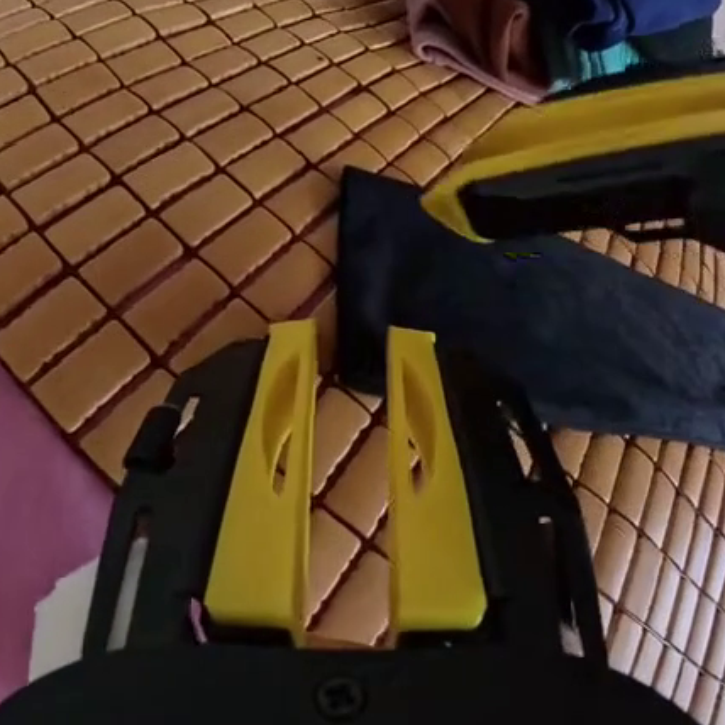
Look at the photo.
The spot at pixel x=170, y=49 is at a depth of 210 mm.
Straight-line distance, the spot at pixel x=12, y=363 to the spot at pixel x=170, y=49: 186 mm.
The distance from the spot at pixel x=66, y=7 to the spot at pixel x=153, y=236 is 176 mm.
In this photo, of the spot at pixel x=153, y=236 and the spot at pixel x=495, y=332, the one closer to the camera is the spot at pixel x=153, y=236.
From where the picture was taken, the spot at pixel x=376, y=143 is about 242 mm away.
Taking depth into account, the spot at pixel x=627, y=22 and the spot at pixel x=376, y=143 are 182 mm apart.
